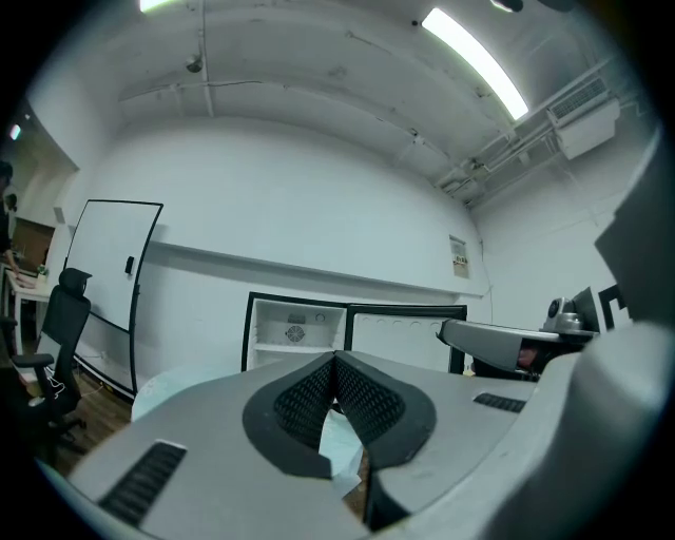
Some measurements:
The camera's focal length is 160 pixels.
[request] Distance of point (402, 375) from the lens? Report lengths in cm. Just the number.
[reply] 6.3
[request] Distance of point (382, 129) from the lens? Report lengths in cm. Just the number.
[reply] 143.2
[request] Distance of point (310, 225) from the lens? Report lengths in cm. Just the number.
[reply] 123.8
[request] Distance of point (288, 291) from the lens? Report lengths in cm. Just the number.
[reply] 118.6
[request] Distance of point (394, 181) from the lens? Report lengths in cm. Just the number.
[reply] 171.9
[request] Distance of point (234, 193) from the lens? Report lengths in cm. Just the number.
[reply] 108.6
